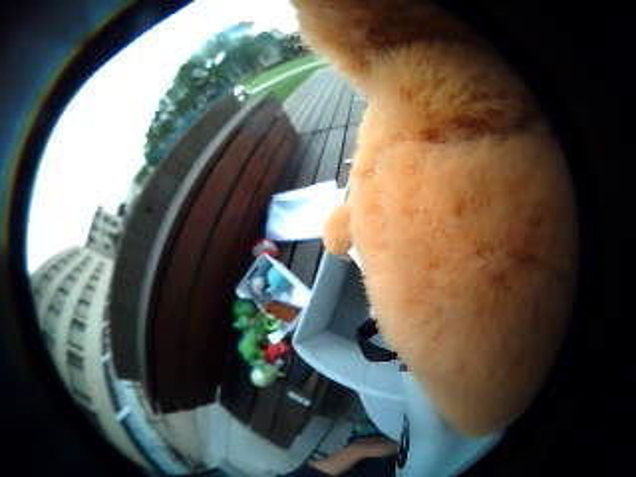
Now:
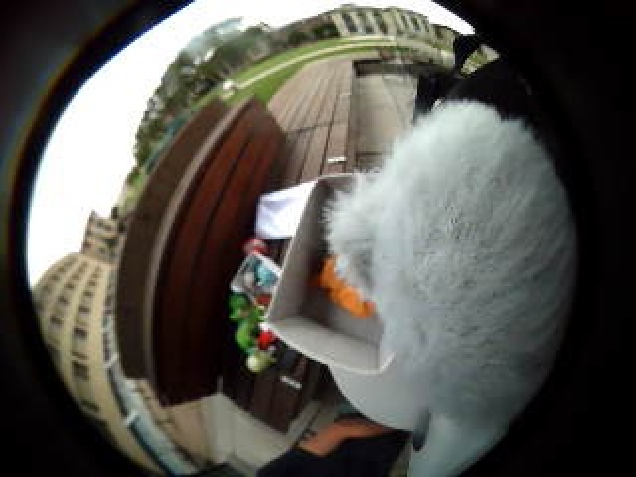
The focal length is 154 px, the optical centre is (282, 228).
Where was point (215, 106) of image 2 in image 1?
[227, 104]
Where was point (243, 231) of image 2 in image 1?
[252, 232]
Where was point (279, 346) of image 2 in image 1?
[287, 360]
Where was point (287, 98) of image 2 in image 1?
[302, 98]
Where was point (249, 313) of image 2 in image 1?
[255, 321]
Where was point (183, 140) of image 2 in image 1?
[193, 134]
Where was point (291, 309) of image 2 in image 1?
[321, 323]
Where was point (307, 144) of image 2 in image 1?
[322, 144]
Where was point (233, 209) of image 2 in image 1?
[242, 208]
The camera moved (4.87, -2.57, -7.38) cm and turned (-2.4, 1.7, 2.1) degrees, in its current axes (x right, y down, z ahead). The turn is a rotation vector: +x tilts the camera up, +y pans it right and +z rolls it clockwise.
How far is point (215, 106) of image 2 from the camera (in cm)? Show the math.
Match in image 1: (227, 104)
Lens distortion: too large to triangulate
Estimated depth ≈ 106.8 cm
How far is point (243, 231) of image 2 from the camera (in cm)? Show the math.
Match in image 1: (252, 232)
Lens distortion: small
Without the rotation = (252, 232) rotated by (2.4, -1.7, -2.1) degrees = (247, 227)
Shift in x = 247 - 243 = 4 px, too small to triangulate
Estimated depth ≈ 107.8 cm
